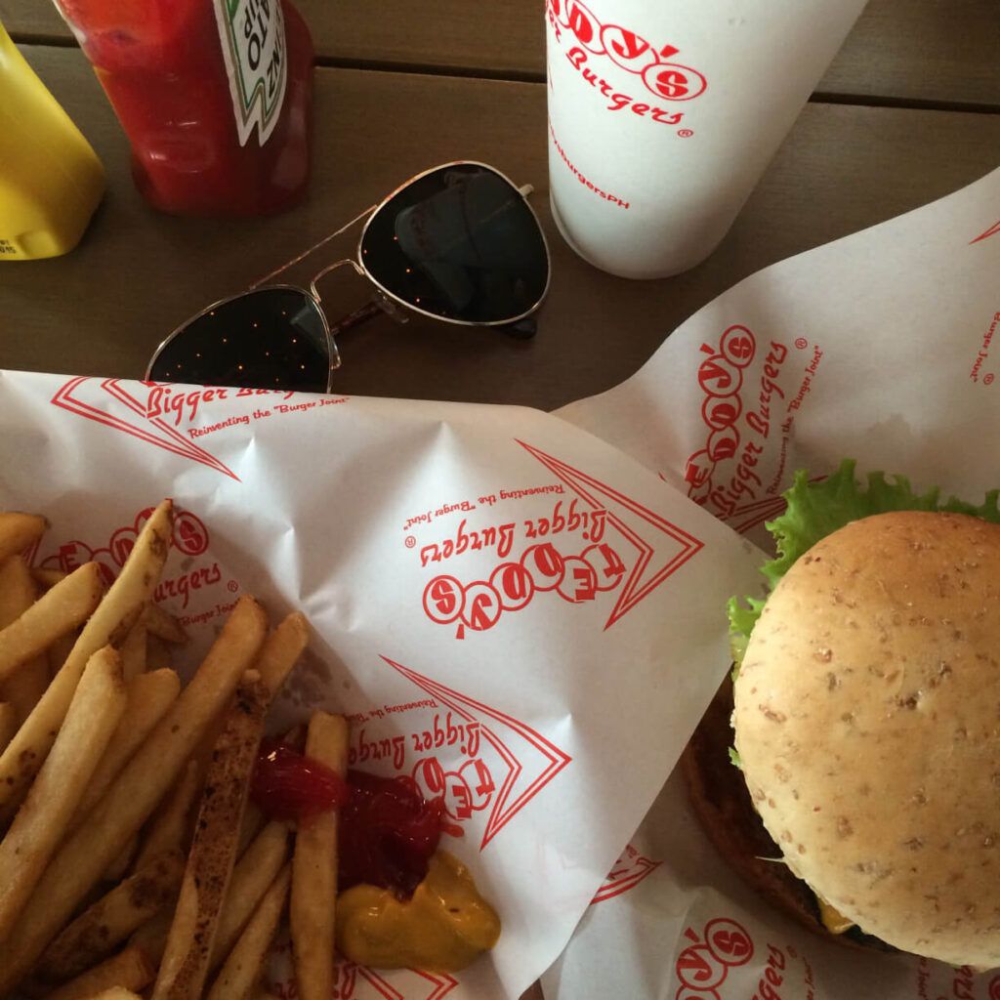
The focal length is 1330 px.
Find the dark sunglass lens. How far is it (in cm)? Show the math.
Pixel: (459, 246)
Edges: (369, 222), (547, 270)
Apparent size = sqrt((547 - 369)^2 + (270 - 222)^2) = 184 px
Real size: about 5.9 cm
Distance from the camera = focal length * real size / apparent size = 1330 * 5.9 / 184 = 42.6 cm
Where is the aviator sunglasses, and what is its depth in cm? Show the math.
Pixel: (409, 272)
Edges: (148, 380), (535, 218)
Apparent size = sqrt((535 - 148)^2 + (380 - 218)^2) = 420 px
Real size: about 13.3 cm
Distance from the camera = focal length * real size / apparent size = 1330 * 13.3 / 420 = 42.1 cm
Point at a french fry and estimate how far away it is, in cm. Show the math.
Pixel: (270, 665)
Edges: (200, 756), (305, 618)
Apparent size = sqrt((305 - 200)^2 + (756 - 618)^2) = 173 px
Real size: about 4.8 cm
Distance from the camera = focal length * real size / apparent size = 1330 * 4.8 / 173 = 36.9 cm
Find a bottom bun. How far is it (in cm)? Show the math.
Pixel: (746, 826)
Edges: (694, 732), (848, 946)
Apparent size = sqrt((848 - 694)^2 + (946 - 732)^2) = 264 px
Real size: about 7.6 cm
Distance from the camera = focal length * real size / apparent size = 1330 * 7.6 / 264 = 38.3 cm
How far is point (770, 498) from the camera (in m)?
0.399
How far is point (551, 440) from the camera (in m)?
0.369
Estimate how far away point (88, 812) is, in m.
0.344
